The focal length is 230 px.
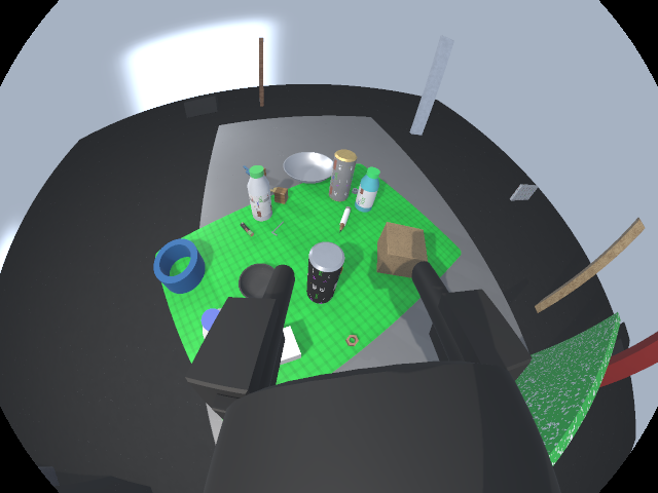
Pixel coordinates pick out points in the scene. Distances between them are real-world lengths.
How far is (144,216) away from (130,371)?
1256mm

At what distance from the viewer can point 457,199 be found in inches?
79.99

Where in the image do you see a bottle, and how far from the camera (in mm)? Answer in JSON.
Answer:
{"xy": [259, 194], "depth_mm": 459}

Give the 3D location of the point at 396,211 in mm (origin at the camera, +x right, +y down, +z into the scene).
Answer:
(184, -97, 600)

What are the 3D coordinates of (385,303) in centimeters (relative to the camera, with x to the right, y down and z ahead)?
(11.3, 11.5, 43.9)

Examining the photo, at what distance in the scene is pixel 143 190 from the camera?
5.428ft

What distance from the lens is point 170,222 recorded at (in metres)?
1.478

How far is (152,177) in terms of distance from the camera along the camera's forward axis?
177.3 cm

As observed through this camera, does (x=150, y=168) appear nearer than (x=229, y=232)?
No

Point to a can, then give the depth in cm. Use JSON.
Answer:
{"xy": [324, 271], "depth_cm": 31.8}

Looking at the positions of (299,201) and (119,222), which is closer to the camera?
(299,201)

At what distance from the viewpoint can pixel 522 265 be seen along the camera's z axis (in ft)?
5.382

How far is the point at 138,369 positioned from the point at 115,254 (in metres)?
0.954

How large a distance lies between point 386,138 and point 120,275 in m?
1.900

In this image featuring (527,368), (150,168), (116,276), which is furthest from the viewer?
(150,168)

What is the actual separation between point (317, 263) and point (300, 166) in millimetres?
437

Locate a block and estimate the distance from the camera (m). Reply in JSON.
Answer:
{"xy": [290, 347], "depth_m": 0.325}

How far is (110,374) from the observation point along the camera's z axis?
0.768m

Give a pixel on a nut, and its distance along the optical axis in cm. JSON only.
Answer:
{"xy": [354, 337], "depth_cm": 38.4}

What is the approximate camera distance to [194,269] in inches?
15.21

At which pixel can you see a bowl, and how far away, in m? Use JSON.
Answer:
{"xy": [255, 280], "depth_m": 0.431}

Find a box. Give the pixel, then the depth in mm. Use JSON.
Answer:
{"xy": [400, 250], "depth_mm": 428}

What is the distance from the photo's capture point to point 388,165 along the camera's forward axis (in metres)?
0.734
